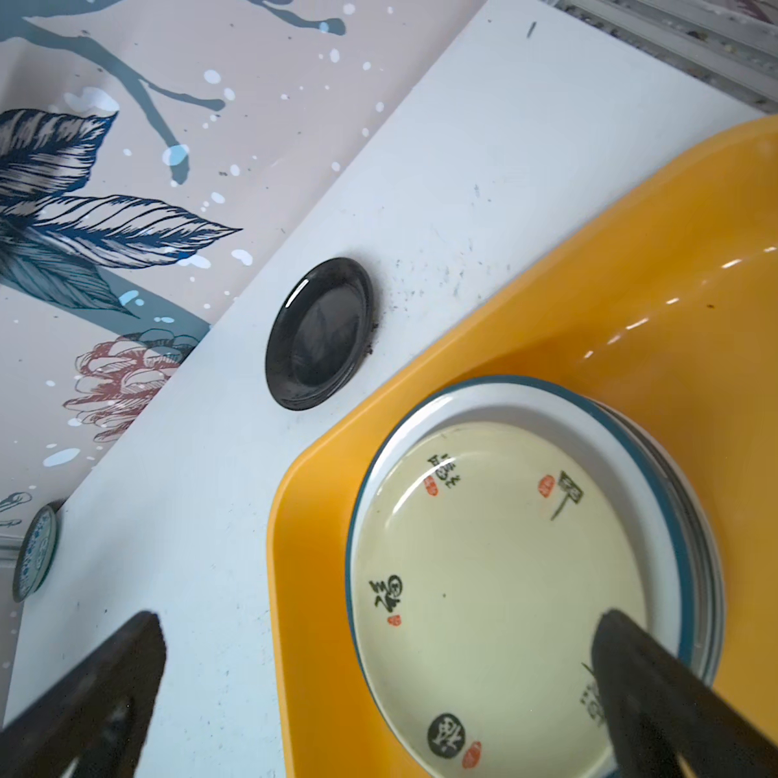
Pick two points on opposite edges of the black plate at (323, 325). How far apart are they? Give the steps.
True span ~ 14.6 cm
Edge pixels: (285, 406), (357, 262)
Span in the image = sqrt((357 - 285)**2 + (406 - 262)**2) = 161 px
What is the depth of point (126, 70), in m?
0.418
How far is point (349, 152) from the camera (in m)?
0.527
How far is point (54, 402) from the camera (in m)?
0.660
